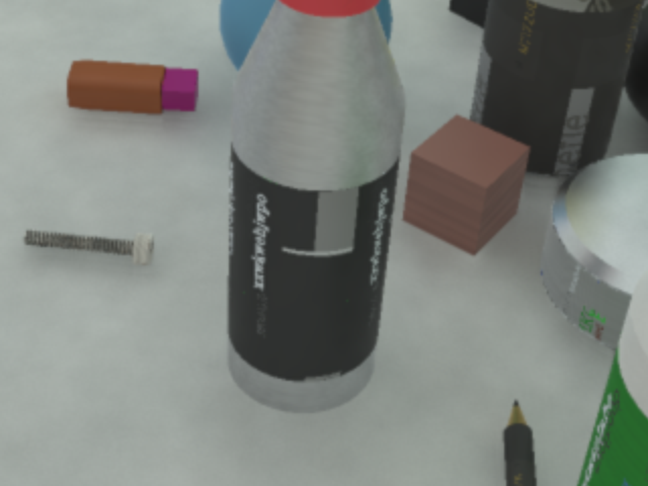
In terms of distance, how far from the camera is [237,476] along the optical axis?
1.313 ft

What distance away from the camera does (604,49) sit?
0.48 metres

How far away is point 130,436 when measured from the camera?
410mm

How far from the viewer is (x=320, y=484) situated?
39.9cm

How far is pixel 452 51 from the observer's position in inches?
23.42

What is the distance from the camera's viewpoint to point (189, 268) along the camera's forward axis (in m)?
0.47

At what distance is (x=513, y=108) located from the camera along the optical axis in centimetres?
50.3

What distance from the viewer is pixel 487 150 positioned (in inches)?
18.93
